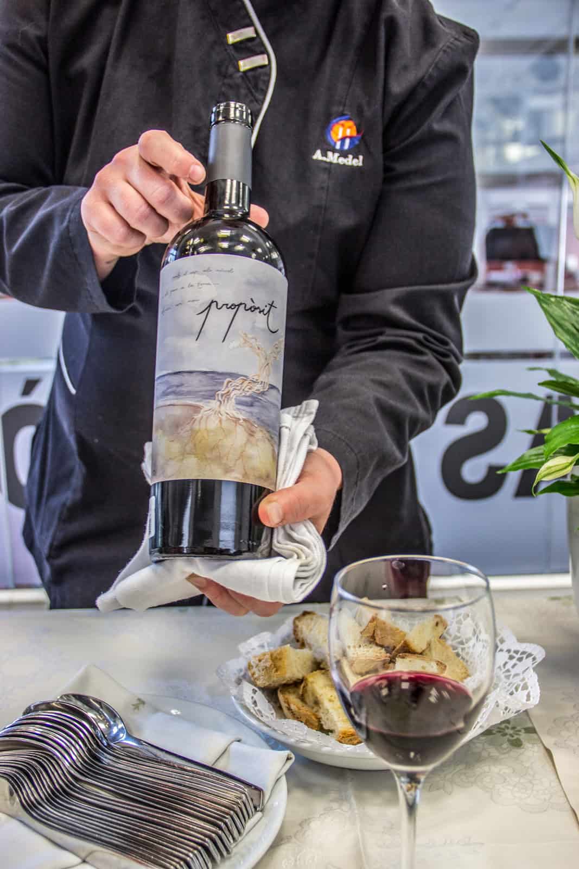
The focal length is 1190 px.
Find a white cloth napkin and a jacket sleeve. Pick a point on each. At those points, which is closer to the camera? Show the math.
White cloth napkin: at (242, 571), depth ≈ 77.1 cm
Jacket sleeve: at (405, 289), depth ≈ 114.5 cm
Compare the depths: 77.1 < 114.5
Answer: white cloth napkin
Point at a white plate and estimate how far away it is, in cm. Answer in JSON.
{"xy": [311, 751], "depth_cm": 77.3}
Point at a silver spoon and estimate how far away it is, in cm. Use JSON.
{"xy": [129, 741], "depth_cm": 77.5}
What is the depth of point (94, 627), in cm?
103.7
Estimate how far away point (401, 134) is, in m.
1.168
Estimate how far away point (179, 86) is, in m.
1.116
